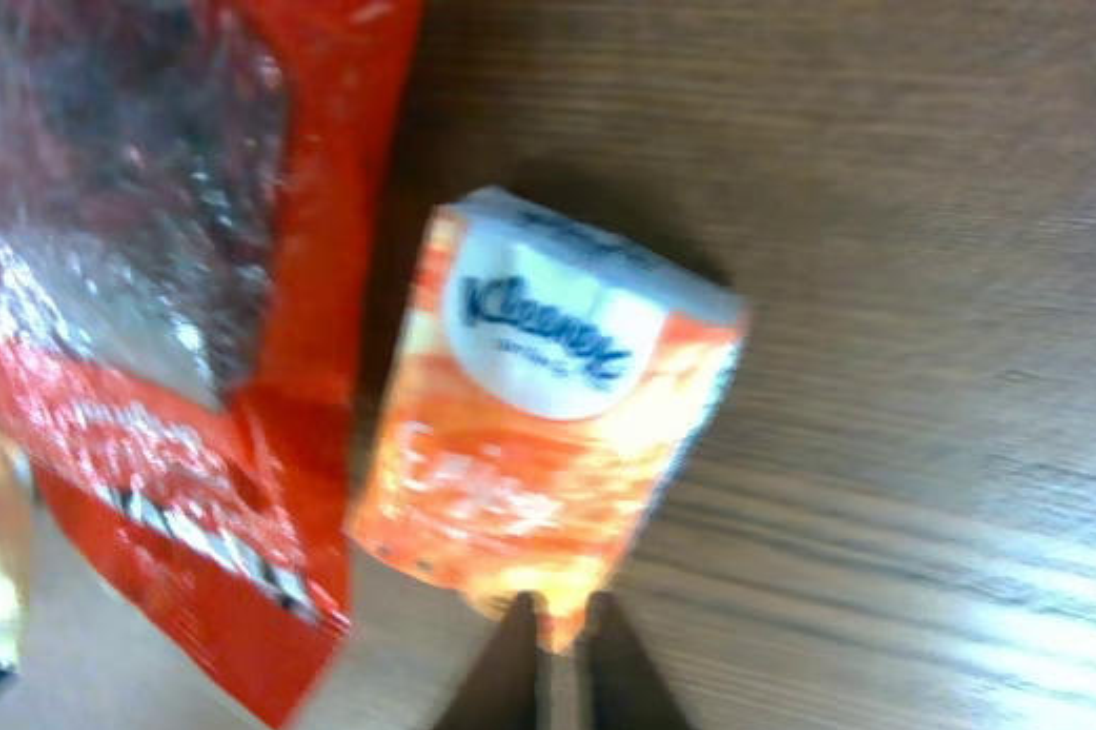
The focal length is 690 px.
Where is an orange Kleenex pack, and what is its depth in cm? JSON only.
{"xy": [564, 360], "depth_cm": 10.9}
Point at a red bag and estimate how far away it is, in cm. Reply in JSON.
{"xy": [169, 127], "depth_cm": 11.1}
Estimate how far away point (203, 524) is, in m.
0.15
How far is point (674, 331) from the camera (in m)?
0.10
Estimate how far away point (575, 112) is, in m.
0.12
